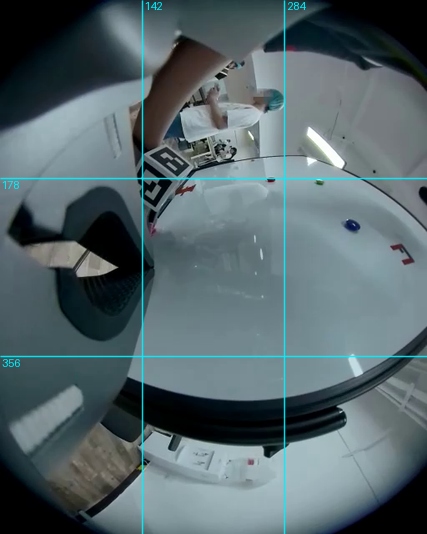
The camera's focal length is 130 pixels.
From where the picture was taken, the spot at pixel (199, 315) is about 151 mm away.
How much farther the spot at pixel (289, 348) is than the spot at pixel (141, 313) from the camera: 21 mm.
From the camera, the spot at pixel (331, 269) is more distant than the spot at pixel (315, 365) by 53 mm.
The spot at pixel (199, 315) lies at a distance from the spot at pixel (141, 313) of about 82 mm.
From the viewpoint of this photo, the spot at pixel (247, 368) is 101 mm away.
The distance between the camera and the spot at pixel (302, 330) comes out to 108 mm.
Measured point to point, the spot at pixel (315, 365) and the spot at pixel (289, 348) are 31 mm apart.
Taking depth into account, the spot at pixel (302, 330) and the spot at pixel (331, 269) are 95 mm apart.
